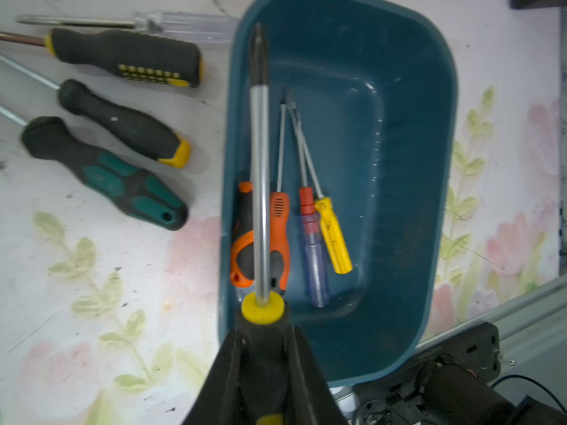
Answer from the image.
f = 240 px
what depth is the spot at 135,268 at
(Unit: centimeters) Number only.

18.3

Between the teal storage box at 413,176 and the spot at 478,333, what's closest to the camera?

teal storage box at 413,176

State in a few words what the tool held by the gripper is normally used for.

Turning screws

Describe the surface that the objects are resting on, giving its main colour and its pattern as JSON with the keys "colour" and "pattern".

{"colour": "white", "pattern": "floral"}

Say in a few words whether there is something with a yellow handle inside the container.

Yes, there is.

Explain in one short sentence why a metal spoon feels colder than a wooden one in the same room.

Metal conducts heat away from your hand faster than wood does.

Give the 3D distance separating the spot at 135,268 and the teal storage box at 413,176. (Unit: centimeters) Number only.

25.0

